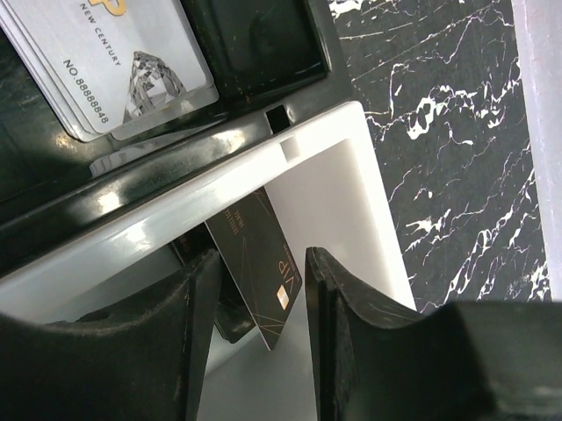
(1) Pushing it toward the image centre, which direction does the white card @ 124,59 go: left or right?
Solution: Right.
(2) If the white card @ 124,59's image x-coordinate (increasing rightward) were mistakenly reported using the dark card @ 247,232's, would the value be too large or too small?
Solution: Too large.
